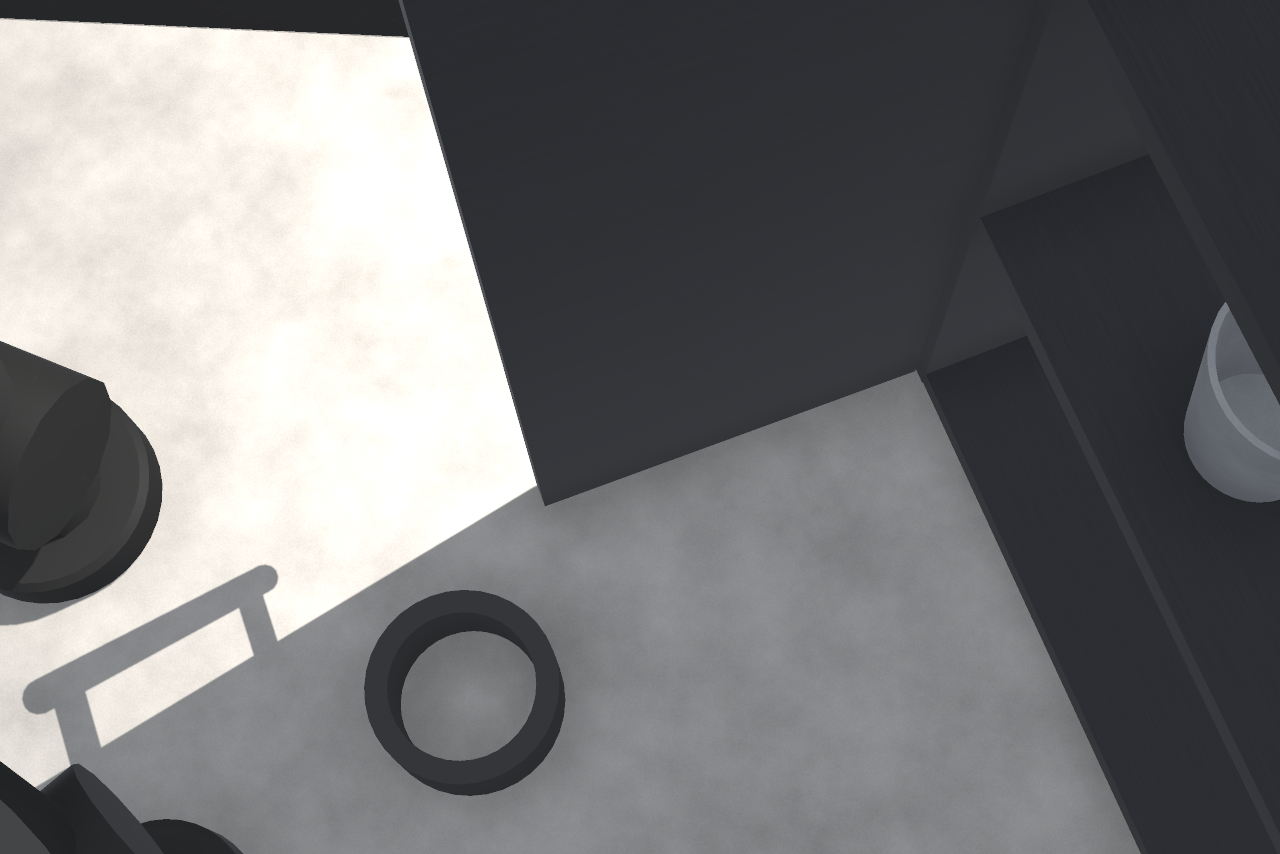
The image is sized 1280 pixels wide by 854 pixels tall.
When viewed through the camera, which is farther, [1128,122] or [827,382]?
[827,382]

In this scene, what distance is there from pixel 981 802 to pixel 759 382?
0.247 m

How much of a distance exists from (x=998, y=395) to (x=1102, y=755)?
20.1cm

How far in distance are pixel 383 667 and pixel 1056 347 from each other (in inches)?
14.89

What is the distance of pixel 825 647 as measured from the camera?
1028 mm

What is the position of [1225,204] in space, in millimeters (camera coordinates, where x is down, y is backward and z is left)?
(-72, -626, -190)

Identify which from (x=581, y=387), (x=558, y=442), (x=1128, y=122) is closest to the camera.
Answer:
(x=1128, y=122)

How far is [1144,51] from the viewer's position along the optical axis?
64.4 centimetres

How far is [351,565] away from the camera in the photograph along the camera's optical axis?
104.8cm

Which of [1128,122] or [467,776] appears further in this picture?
[467,776]

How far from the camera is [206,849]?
3.181 feet

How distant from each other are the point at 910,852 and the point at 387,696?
0.281 m

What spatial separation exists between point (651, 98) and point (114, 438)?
0.496m

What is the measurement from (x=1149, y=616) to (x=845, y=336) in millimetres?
225

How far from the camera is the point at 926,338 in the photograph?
1.026 metres

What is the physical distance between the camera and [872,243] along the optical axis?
2.814ft

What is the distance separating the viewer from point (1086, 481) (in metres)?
1.037

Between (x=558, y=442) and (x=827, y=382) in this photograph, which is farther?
(x=827, y=382)

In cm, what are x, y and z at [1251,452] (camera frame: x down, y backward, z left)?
(1.0, -73.7, -23.4)

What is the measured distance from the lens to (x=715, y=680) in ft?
3.359

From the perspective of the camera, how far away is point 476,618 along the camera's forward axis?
3.289ft

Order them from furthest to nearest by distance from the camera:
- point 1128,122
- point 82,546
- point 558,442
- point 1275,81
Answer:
point 82,546 > point 558,442 > point 1128,122 > point 1275,81

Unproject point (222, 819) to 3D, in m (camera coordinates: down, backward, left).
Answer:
(0.206, -1.009, 0.219)
